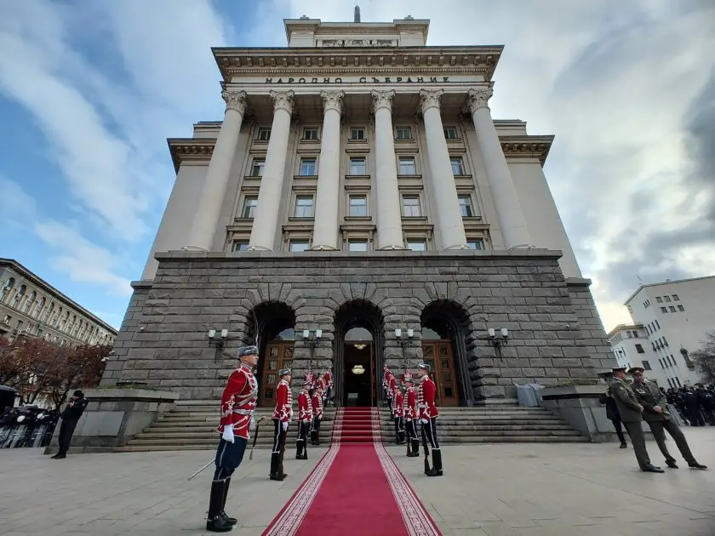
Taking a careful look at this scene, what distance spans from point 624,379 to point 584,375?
30.7ft

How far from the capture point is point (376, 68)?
85.2ft

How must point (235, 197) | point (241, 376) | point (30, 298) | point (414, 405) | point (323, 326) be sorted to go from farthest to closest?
point (30, 298), point (235, 197), point (323, 326), point (414, 405), point (241, 376)

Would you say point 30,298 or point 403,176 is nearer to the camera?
point 403,176

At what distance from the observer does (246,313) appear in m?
16.4

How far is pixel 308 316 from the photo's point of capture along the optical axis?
16.3 meters

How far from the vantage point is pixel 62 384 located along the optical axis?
3994 cm

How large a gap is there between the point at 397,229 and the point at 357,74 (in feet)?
49.7

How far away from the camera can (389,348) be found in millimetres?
15516

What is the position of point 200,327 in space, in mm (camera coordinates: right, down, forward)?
(-7842, 2996, 15977)

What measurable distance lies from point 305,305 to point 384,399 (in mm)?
6140

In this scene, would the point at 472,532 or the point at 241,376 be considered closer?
the point at 472,532

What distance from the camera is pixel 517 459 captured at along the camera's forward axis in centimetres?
807

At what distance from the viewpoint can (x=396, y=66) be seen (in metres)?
26.0

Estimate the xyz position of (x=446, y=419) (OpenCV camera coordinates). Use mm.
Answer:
(3438, 5873, 12367)

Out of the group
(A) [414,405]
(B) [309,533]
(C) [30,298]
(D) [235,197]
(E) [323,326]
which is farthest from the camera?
(C) [30,298]

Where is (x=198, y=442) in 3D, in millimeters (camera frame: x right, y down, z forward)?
(-5547, 6112, 11180)

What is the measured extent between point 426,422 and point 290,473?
3158mm

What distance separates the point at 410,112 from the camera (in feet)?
87.1

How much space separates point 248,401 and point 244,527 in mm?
1395

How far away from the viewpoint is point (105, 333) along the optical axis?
76.1m

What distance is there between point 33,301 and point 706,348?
113545 millimetres

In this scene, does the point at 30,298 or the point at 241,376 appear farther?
the point at 30,298
